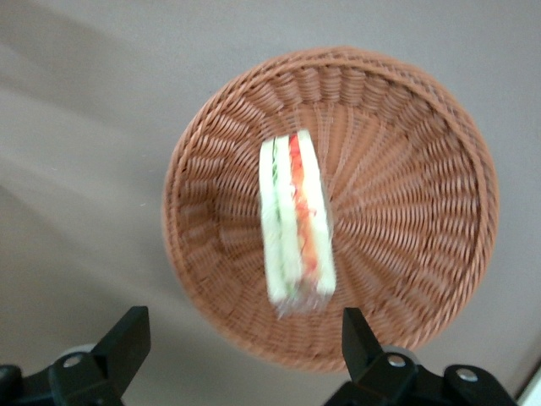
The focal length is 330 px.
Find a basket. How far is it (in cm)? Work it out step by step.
Location: (408, 172)
Edges: (169, 255), (491, 159)
Size in pixels = sqrt((491 - 169)**2 + (255 - 159)**2) = 336 px
True size ~ 28.9 cm
Depth = focal length * true size / size in pixels = 330 * 28.9 / 336 = 28.4 cm
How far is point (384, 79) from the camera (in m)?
0.27
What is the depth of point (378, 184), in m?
0.32
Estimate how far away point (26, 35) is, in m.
0.33
